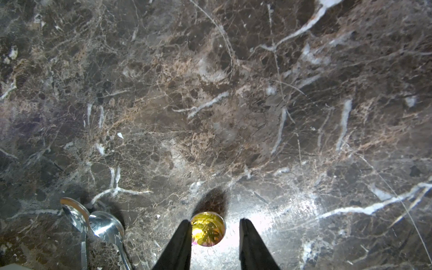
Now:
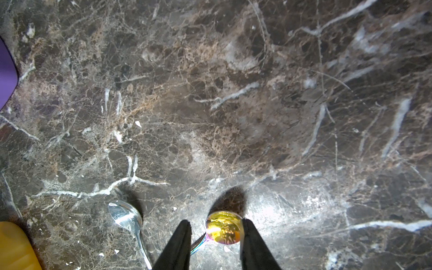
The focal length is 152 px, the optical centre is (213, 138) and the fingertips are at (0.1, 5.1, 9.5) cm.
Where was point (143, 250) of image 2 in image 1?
[127, 264]
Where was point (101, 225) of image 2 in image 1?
[83, 242]
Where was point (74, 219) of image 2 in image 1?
[53, 238]
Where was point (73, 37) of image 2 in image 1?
[56, 58]
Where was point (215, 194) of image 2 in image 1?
[196, 198]
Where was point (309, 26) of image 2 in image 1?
[266, 44]
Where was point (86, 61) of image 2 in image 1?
[69, 79]
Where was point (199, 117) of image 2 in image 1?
[178, 125]
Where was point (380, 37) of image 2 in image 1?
[322, 52]
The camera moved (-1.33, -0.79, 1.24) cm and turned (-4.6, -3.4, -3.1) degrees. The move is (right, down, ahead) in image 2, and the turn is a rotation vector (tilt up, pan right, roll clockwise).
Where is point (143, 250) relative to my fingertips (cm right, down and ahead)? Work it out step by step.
In image 1: (127, 264)
Lens distortion: small
Without the rotation = (127, 264) rotated by (4.6, 3.4, 3.1) degrees = (137, 237)
Parallax in y = 237 − 250 = -13 px
Pixels from centre = 237 − 138 = 99 px
Depth = (focal length × move down − pixels from centre × move ahead) ÷ parallax = (152 × (-0.79) − 99 × 1.24) ÷ (-13) = (-120.08 − 122.76) ÷ (-13) = -242.84 ÷ (-13) = 18.7 cm
Right of the camera ≈ -8.7 cm
Down from the camera ≈ 12.9 cm
Offset = (right, down, depth) − fingertips = (-8.7, 12.9, 18.7) − (0.1, 5.1, 9.5) = (-8.8, 7.8, 9.2) cm
Between the fingers? no
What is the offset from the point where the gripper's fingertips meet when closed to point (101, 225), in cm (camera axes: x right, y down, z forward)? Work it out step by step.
In image 1: (83, 242)
Lens distortion: small, but non-square pixels can throw off triangulation
Estimated depth ≈ 19.8 cm
Right of the camera ≈ -14.7 cm
Down from the camera ≈ 10.6 cm
Offset = (right, down, depth) − fingertips = (-14.7, 10.6, 19.8) − (0.1, 5.1, 9.5) = (-14.8, 5.5, 10.3) cm
Between the fingers? no
